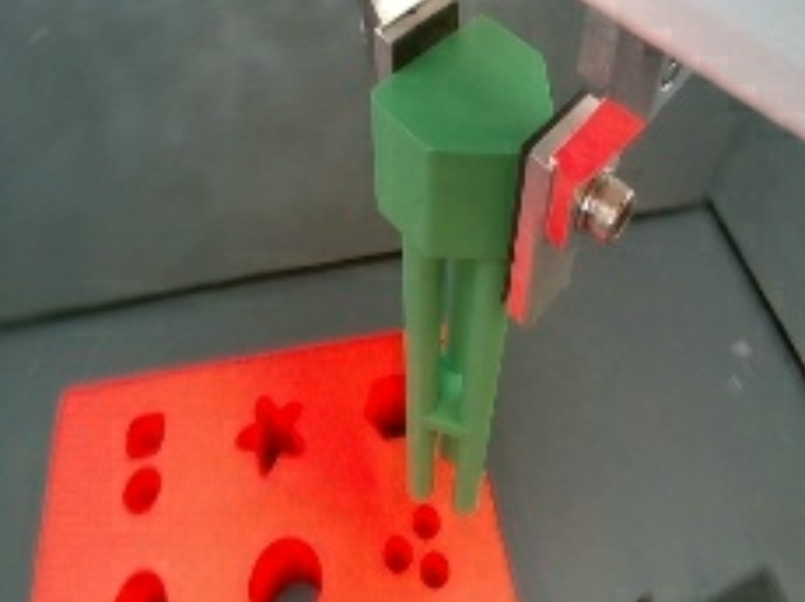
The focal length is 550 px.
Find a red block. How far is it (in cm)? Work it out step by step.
Pixel: (183, 509)
Edges: (40, 560), (505, 560)
Apparent span = 505 - 40 = 465 px
Physical span: about 23.0 cm
Distance from the camera = focal length * physical span / apparent span = 550 * 23.0 / 465 = 27.2 cm
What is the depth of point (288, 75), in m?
0.394
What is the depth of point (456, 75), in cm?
13.1
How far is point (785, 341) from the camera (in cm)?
44.0
